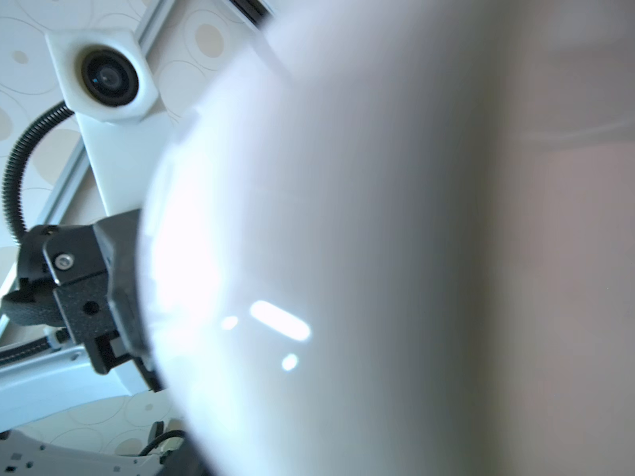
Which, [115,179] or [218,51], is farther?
[218,51]

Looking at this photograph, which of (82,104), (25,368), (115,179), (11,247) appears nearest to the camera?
(82,104)

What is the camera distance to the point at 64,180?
458mm

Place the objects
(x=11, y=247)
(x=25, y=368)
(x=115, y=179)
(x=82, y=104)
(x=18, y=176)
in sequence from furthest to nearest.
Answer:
1. (x=11, y=247)
2. (x=25, y=368)
3. (x=18, y=176)
4. (x=115, y=179)
5. (x=82, y=104)

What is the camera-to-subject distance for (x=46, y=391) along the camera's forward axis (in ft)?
0.680

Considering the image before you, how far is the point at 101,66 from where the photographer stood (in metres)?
0.115

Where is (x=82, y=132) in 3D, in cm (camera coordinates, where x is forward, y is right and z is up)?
(12.4, -11.5, 4.8)

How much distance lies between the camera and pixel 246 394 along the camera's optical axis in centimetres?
12.2

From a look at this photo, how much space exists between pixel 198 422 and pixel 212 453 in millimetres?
86

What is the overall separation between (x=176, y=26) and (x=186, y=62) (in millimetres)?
58

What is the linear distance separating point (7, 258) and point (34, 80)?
0.970ft

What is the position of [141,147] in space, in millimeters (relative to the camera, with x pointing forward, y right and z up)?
(137, -94, 45)

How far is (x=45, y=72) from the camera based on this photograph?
430 millimetres

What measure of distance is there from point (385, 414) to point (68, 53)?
0.175m

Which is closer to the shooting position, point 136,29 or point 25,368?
point 25,368

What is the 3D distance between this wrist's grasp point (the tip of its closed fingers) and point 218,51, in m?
0.667

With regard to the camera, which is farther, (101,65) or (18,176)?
(18,176)

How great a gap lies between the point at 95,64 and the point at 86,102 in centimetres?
1.6

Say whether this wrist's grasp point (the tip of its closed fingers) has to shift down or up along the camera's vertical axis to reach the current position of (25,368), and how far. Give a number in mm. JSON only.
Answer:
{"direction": "down", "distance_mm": 49}

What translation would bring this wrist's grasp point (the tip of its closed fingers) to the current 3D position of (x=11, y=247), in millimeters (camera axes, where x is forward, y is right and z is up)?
(358, -544, 34)

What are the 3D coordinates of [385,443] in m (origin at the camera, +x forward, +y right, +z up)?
(0.072, 0.018, -0.051)

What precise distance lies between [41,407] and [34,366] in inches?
1.30

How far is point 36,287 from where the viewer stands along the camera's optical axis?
148 mm

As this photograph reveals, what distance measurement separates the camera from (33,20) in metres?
0.411

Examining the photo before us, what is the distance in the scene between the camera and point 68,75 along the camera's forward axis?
0.109m

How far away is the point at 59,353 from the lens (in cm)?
20.9
